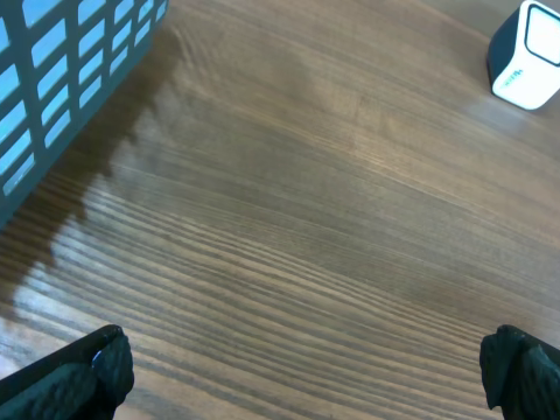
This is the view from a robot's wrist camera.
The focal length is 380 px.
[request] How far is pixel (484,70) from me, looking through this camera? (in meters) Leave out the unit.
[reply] 0.543
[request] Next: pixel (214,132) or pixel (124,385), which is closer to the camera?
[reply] pixel (124,385)
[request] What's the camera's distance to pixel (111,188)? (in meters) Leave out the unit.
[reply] 0.287
